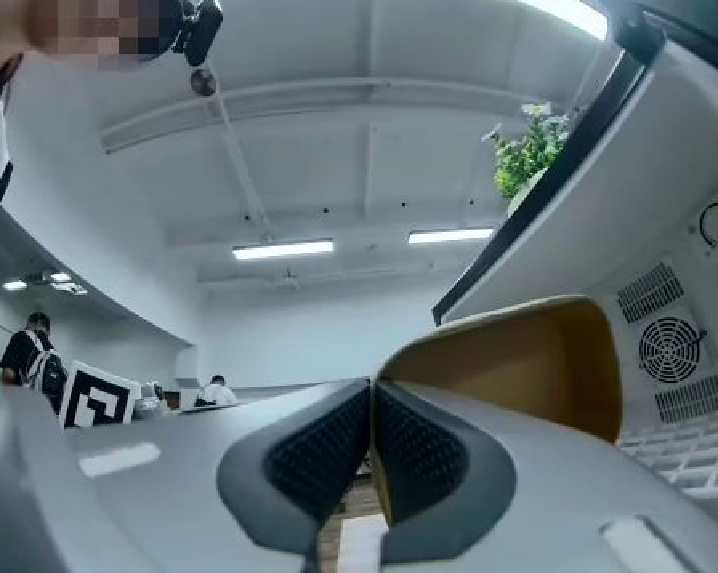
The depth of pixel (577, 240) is 0.17 meters.
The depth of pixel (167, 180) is 2.30 meters.
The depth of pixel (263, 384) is 3.41 meters.
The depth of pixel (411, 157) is 2.55 meters.
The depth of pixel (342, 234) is 3.14 meters.
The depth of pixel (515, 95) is 1.74 meters.
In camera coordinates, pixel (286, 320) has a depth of 3.81 meters.
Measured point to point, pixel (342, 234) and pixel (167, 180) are 2.28 meters apart.
